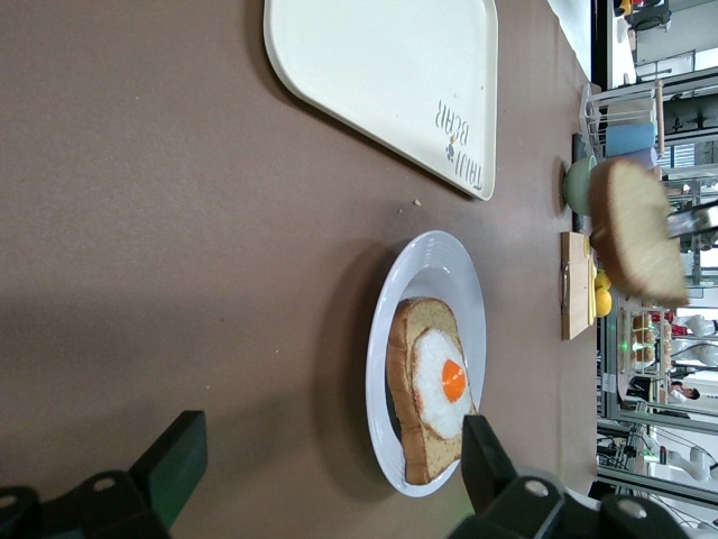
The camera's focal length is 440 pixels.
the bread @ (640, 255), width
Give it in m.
Approx. 0.062 m
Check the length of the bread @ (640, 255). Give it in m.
Approx. 0.113 m
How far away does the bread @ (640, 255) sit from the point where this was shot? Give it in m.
Approx. 0.341 m
